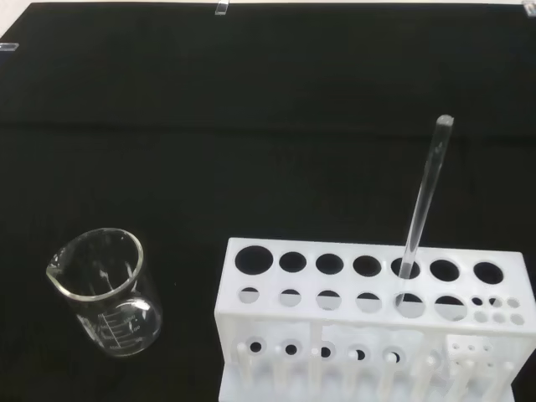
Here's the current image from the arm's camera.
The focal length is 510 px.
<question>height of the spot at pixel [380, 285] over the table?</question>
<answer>8.9 cm.</answer>
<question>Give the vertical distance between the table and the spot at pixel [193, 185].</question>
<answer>0.0 cm.</answer>
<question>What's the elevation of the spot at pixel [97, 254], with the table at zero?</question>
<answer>7.6 cm.</answer>
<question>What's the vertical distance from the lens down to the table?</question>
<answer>41.1 cm.</answer>
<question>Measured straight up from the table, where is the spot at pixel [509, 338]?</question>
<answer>7.9 cm.</answer>
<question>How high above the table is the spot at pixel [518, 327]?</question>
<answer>8.9 cm.</answer>
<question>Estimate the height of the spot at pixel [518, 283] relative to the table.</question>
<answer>8.9 cm.</answer>
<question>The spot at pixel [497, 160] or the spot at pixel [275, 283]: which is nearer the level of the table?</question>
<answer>The spot at pixel [497, 160].</answer>
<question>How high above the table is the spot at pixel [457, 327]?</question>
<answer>9.0 cm.</answer>
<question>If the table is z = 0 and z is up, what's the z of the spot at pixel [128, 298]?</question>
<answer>7.7 cm.</answer>
